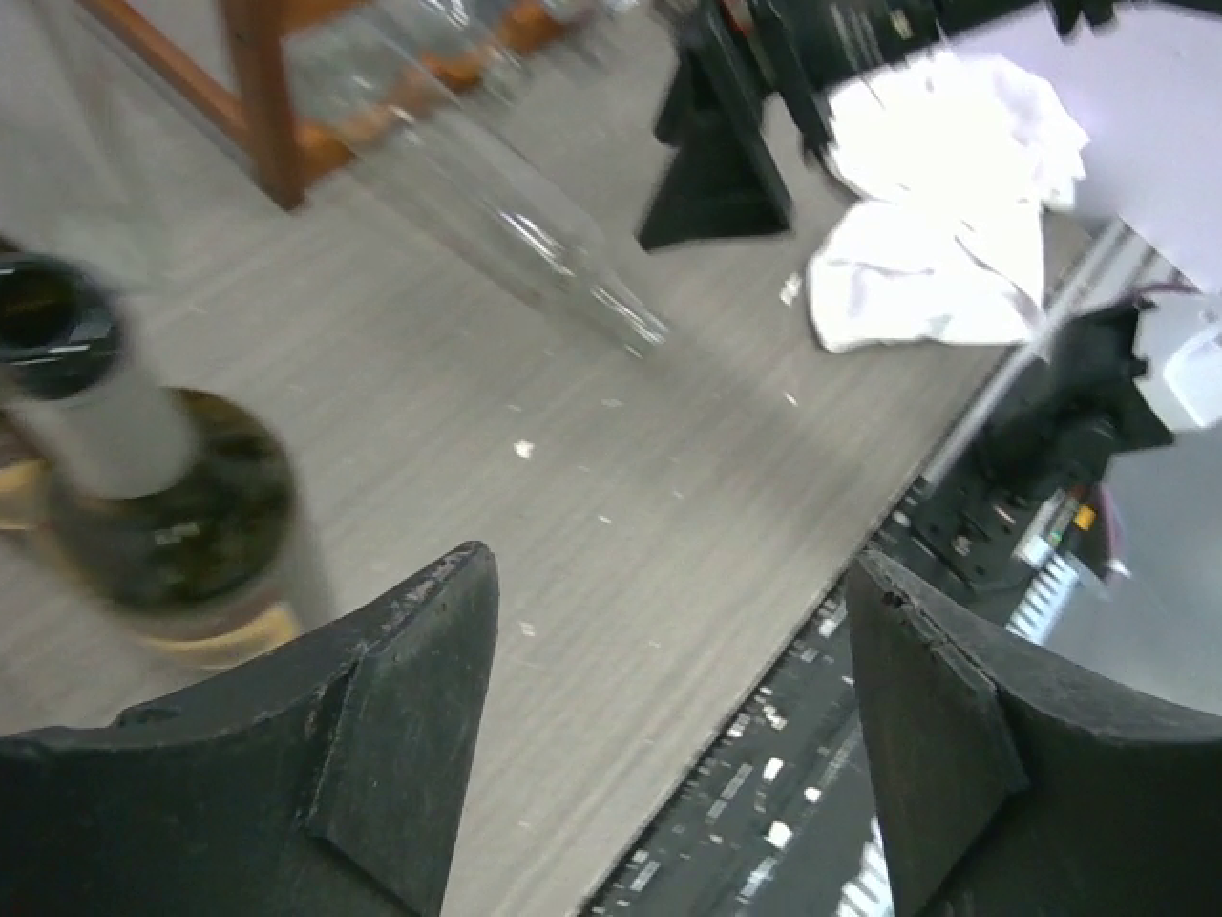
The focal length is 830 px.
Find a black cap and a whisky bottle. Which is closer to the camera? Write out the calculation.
Black cap: at (31, 323), depth ≈ 15.6 cm
Whisky bottle: at (172, 526), depth ≈ 22.5 cm
Depths: 15.6 < 22.5
Answer: black cap
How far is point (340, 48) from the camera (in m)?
0.500
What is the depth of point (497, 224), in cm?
54.0
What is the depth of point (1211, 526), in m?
0.636
